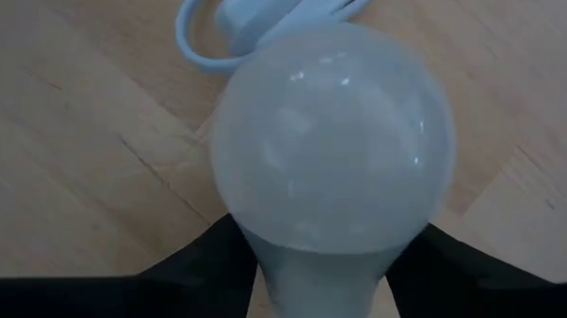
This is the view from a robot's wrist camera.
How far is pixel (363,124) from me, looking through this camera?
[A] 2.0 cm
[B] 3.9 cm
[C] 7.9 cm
[C]

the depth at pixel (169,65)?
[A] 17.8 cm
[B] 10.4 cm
[B]

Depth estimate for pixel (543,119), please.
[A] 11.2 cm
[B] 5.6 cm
[A]

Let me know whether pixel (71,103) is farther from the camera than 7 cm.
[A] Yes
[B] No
[A]

